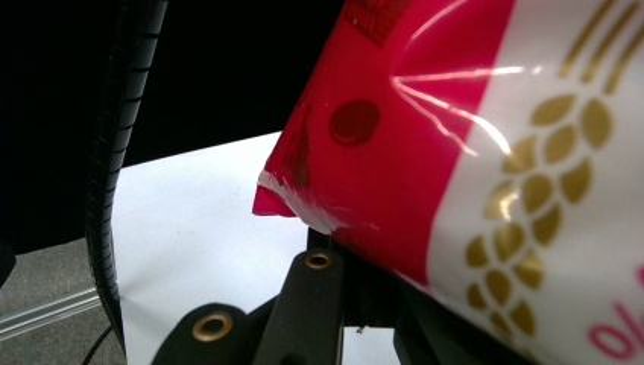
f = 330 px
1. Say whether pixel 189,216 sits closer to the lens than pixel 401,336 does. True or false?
False
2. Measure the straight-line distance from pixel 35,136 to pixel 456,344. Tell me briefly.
Looks like 104.4 centimeters.
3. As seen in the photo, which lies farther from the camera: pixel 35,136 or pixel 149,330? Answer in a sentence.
Pixel 35,136 is further away.
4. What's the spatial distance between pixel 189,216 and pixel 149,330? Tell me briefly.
Close to 11.3 centimeters.
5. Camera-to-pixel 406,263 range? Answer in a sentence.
I'd say 6.2 centimeters.
